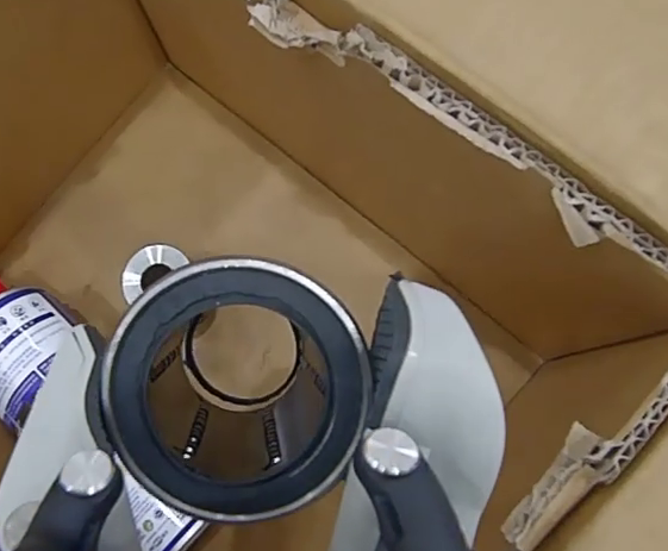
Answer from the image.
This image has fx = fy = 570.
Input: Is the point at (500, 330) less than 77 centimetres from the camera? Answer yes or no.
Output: yes
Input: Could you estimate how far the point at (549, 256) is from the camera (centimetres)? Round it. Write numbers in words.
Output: twenty-two centimetres
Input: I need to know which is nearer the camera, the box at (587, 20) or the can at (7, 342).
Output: the box
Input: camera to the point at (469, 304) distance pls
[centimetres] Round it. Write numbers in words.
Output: thirty-two centimetres
